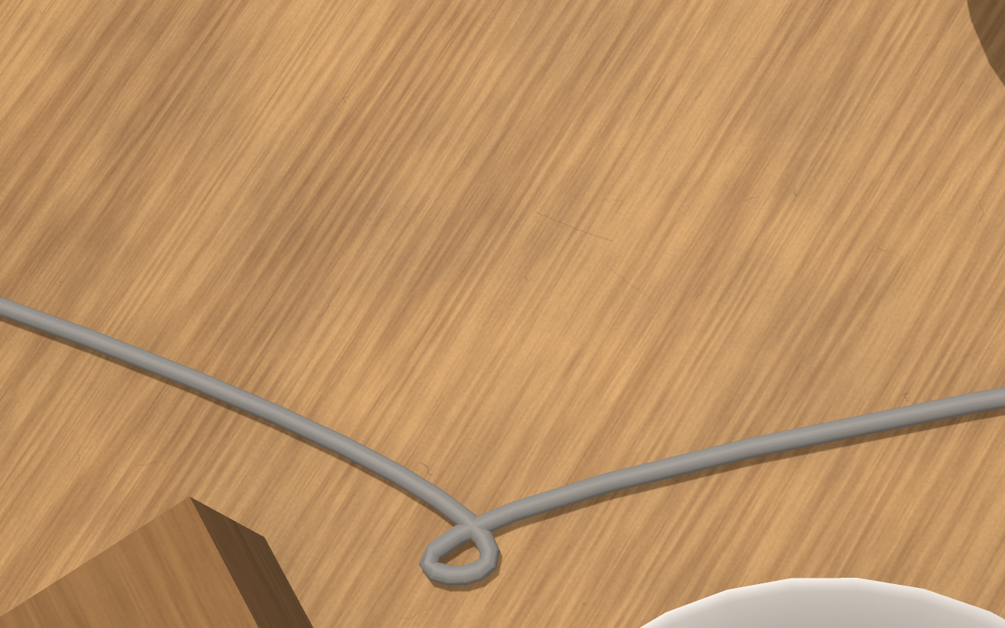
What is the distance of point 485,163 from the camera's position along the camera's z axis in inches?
17.25

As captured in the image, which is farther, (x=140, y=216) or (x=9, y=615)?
(x=140, y=216)

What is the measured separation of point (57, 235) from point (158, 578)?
12.8 centimetres

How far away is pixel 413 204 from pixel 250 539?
0.321 feet

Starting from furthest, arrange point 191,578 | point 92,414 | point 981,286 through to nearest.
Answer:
point 92,414 → point 981,286 → point 191,578

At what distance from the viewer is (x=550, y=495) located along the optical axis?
403 millimetres

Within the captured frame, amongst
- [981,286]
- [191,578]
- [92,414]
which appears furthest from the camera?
[92,414]

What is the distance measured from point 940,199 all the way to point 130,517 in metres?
0.218

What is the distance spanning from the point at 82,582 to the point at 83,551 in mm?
59

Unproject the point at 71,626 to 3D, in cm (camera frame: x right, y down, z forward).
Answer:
(-9.4, 6.8, 36.8)

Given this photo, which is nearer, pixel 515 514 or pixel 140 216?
pixel 515 514

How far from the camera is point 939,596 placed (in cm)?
36.7

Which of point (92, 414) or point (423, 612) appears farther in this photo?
point (92, 414)

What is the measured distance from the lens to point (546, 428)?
0.413m

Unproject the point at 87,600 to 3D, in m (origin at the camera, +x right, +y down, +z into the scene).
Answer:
(-0.091, 0.063, 0.369)

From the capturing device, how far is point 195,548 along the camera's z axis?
1.206ft

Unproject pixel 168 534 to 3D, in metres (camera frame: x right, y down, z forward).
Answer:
(-0.073, 0.049, 0.370)

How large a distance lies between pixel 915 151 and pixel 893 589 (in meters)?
0.113

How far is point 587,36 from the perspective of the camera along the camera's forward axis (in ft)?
1.455

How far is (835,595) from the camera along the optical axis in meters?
0.372

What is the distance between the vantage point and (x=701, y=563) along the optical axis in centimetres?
39.6

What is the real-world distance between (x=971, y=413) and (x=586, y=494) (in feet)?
0.302

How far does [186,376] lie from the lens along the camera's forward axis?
431 millimetres
